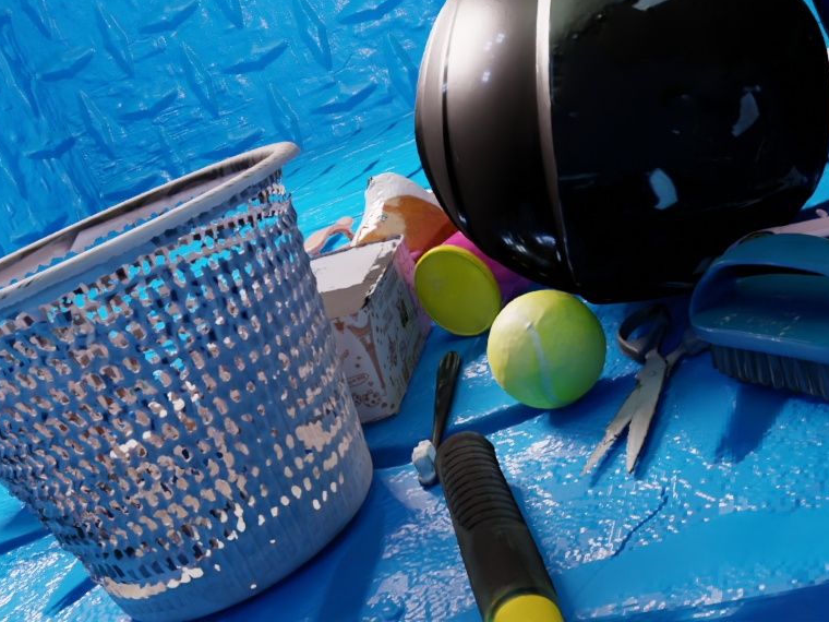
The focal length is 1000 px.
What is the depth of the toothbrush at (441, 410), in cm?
61.3
